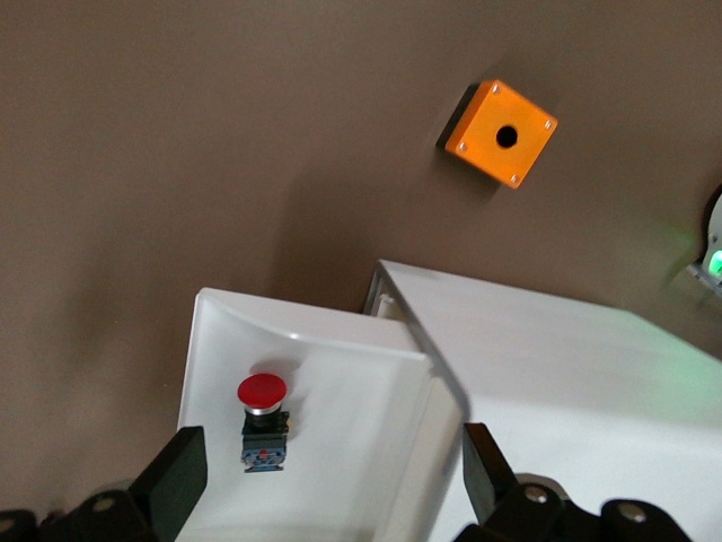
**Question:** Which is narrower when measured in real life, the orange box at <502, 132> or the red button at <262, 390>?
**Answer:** red button

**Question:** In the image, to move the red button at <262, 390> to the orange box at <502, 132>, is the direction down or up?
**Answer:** up

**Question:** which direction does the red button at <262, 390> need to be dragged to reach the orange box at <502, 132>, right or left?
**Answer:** right

